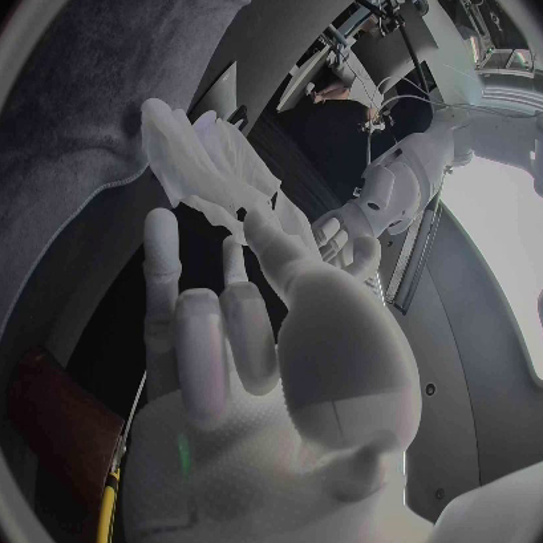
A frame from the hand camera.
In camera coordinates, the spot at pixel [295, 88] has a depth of 107 cm.
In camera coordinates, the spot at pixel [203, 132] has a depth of 25 cm.
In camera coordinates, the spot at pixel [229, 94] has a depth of 24 cm.
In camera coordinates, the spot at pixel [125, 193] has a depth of 16 cm.
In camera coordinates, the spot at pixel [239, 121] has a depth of 38 cm.
